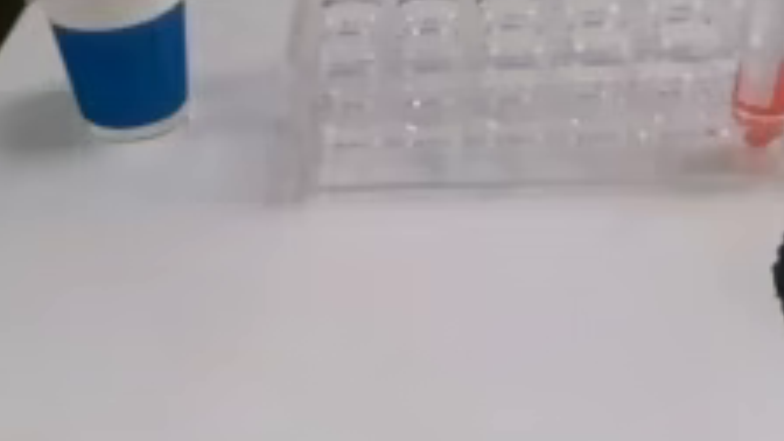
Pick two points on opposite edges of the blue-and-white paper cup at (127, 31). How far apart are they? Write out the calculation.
Actual span ~ 6.5 cm
Opposite edges: (61, 54), (184, 13)
Span in pixels = sqrt((184 - 61)**2 + (54 - 13)**2) = 130 px
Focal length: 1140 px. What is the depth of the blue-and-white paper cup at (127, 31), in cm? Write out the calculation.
Depth = focal length * actual span / span in pixels = 1140 * 6.5 / 130 = 57.0 cm
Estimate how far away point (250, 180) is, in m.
0.553
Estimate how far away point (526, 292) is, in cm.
46.7
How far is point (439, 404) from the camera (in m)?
0.425
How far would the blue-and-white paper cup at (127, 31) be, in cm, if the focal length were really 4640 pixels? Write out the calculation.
Depth = focal length * actual span / span in pixels = 4640 * 6.5 / 130 = 232.0 cm
